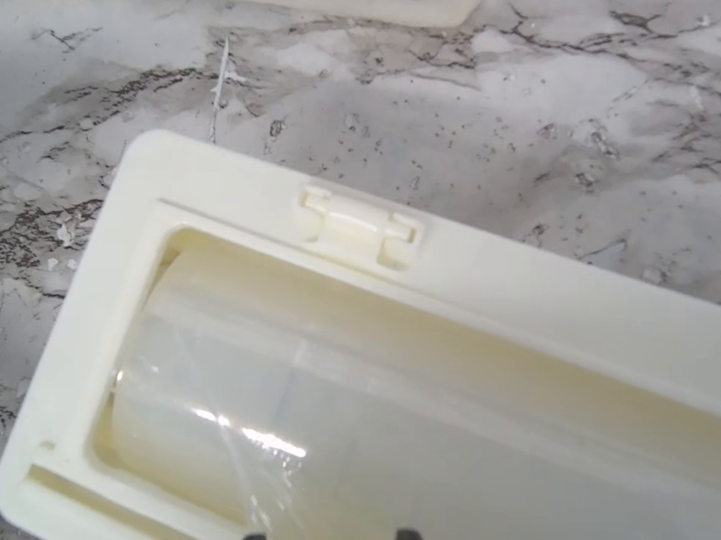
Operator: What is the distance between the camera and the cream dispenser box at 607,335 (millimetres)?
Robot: Approximately 109 mm.
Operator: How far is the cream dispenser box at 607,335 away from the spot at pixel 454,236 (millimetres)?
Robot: About 37 mm.
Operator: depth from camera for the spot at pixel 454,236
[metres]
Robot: The depth is 0.110 m.
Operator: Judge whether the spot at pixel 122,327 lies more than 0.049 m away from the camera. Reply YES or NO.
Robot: YES
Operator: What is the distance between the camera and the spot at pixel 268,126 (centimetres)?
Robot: I'd estimate 20.3 cm.
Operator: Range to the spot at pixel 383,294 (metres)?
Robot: The camera is 0.108 m from the spot at pixel 383,294.
